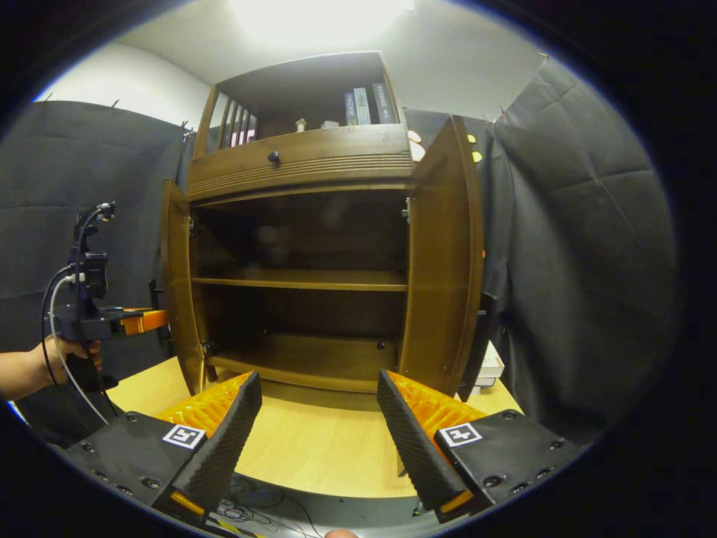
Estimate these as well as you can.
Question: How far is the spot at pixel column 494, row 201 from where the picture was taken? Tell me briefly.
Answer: The depth is 39.6 in.

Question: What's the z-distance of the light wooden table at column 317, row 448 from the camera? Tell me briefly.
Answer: Around 14.6 in.

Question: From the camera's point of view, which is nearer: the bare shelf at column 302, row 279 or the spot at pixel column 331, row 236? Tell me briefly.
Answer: Closer: the bare shelf at column 302, row 279

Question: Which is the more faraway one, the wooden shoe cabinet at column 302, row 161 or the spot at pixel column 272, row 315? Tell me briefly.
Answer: The spot at pixel column 272, row 315.

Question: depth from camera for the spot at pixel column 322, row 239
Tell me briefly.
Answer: The camera is 33.0 in from the spot at pixel column 322, row 239.

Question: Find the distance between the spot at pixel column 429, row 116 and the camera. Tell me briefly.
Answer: Somewhere near 44.8 in.

